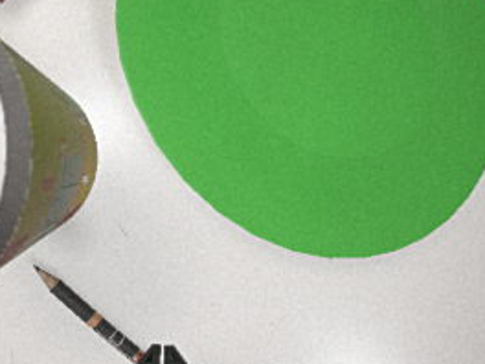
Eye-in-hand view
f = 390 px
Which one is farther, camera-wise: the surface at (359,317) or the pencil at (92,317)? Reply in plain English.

The surface at (359,317) is further.

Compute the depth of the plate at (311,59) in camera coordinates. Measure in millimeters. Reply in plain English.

Its depth is about 190 mm.

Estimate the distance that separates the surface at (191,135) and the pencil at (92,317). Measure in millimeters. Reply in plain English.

Estimated: 97 mm.

